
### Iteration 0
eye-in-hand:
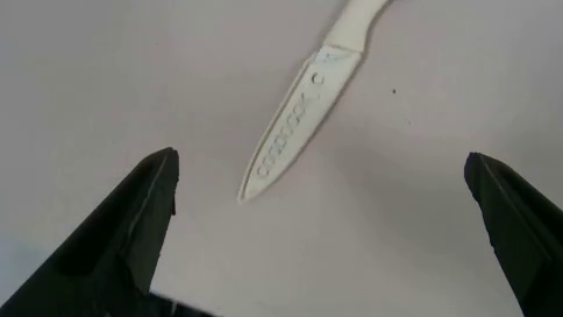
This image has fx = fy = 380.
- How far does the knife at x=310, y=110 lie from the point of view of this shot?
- Close to 0.25 m.

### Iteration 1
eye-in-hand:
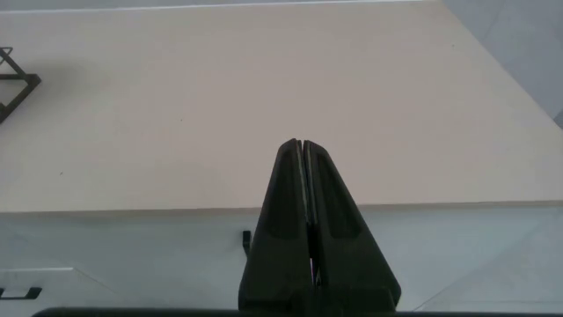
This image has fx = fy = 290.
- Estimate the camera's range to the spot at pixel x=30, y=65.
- It's roughly 0.57 m from the lens.
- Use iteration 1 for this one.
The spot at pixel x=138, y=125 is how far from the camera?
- Looks like 0.45 m.
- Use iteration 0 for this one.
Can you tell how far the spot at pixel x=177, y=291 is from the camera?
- Roughly 0.27 m.
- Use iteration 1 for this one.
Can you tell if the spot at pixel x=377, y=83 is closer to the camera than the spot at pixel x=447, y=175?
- nope
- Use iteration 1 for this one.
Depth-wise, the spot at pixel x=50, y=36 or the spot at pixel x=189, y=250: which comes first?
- The spot at pixel x=189, y=250 is nearer the lens.
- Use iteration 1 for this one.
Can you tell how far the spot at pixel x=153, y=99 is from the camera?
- Close to 0.49 m.
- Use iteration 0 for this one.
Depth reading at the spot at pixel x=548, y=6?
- It's about 0.22 m away.
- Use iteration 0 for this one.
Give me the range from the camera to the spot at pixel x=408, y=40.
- It's 0.24 m away.
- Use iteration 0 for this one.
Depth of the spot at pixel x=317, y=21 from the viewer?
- About 0.25 m.
